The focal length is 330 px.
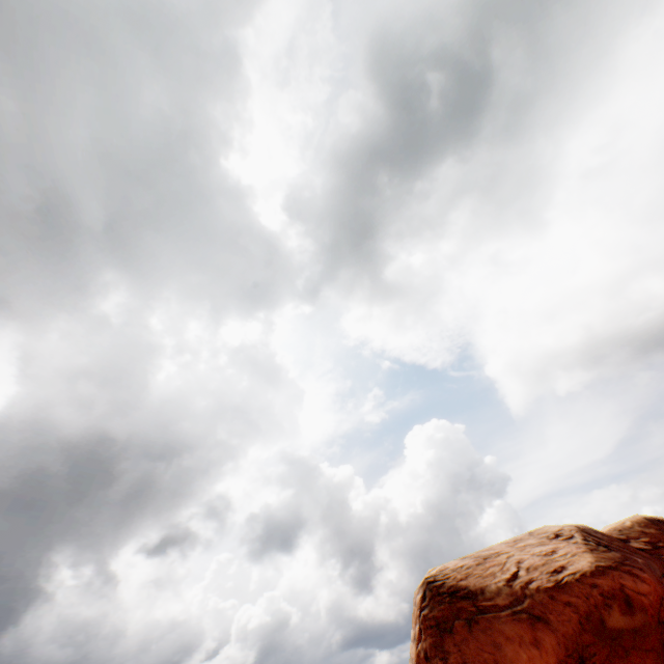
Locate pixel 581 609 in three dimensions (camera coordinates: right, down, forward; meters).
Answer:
(9.13, 10.16, 12.15)

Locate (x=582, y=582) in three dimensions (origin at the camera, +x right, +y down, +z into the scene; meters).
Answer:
(9.66, 9.66, 12.80)

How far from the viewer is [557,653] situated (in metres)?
11.7

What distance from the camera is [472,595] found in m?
14.1

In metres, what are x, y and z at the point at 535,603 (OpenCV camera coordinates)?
(7.87, 10.47, 12.81)

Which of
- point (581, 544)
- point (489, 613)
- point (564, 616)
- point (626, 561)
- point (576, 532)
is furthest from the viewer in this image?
point (576, 532)

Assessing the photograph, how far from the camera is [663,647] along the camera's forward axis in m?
12.0

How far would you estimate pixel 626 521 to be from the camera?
20328 millimetres

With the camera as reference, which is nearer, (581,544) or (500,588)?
(500,588)

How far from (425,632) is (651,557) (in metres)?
12.2

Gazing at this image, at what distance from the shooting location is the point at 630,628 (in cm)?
1204

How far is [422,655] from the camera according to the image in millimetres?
14055

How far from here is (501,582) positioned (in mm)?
14117

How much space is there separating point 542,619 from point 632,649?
3.00 metres

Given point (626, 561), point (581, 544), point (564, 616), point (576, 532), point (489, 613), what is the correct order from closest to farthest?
point (564, 616), point (489, 613), point (626, 561), point (581, 544), point (576, 532)

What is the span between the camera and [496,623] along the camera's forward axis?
41.8 ft

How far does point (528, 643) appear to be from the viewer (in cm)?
1189

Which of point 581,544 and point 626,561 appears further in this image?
point 581,544

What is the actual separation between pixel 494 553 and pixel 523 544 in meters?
1.91

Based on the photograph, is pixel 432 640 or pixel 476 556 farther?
pixel 476 556

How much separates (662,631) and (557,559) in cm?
346

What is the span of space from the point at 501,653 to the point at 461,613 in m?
1.83

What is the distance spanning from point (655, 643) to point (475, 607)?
19.5 ft
